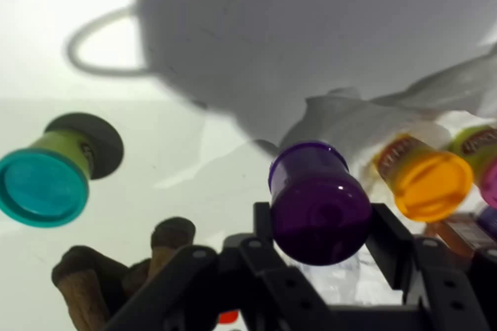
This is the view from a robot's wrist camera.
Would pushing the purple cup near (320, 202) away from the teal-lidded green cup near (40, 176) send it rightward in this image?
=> yes
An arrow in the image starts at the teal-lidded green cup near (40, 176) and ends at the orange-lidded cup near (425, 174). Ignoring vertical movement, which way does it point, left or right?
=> right
